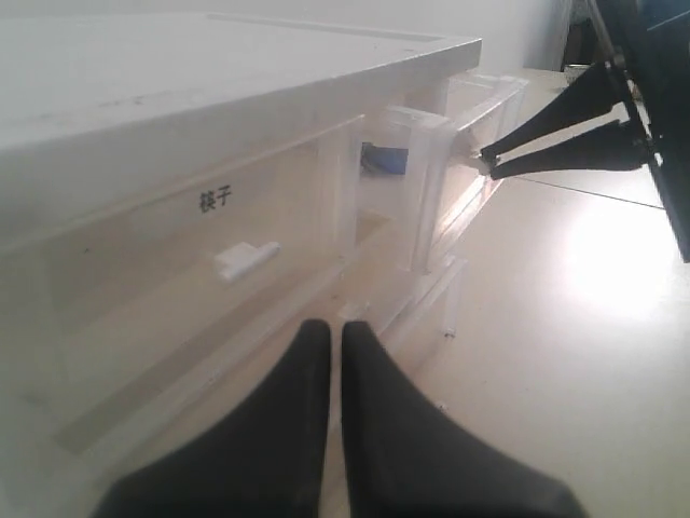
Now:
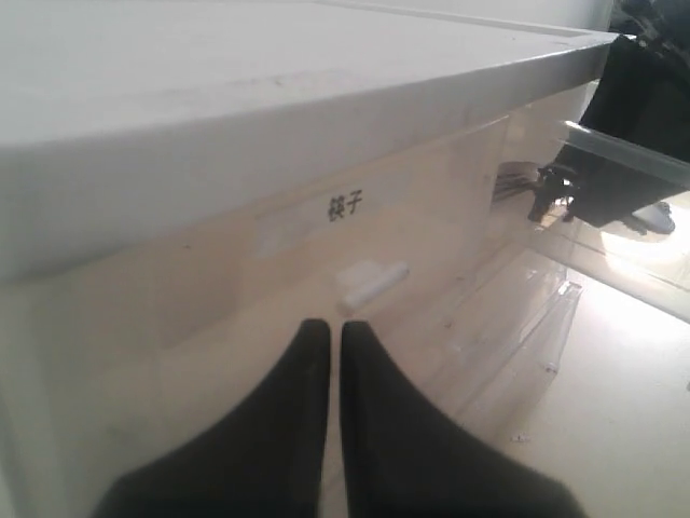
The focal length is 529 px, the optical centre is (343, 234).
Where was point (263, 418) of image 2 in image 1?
on the gripper
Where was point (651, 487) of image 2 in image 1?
[554, 445]
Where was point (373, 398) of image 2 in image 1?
on the gripper
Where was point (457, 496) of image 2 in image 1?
on the gripper
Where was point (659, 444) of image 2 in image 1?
[565, 408]
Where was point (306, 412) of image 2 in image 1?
on the gripper
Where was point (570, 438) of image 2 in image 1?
[486, 407]
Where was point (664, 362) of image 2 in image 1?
[579, 338]
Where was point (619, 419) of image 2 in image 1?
[532, 389]
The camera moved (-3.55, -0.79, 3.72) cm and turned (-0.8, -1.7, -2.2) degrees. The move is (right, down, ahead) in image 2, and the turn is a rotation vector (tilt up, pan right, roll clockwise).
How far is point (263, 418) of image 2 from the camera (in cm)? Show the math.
Match in image 1: it moves with the camera, so can't triangulate
Estimated depth ≈ 7.4 cm
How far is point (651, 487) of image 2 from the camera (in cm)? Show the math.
Match in image 1: (554, 445)
Lens distortion: small
With the camera's turn undone = (554, 445) rotated by (0.8, 1.7, 2.2) degrees = (563, 447)
Disparity in x = 563 - 651 = -88 px
Pixels from centre = 563 - 343 = 220 px
Depth = (focal length · move right - pixels from centre · move ahead) / disparity = (529 · (-3.55) - 220 · 3.72) / (-88) = (-1877.95 - 818.4) / (-88) = -2696.35 / (-88) = 30.6 cm
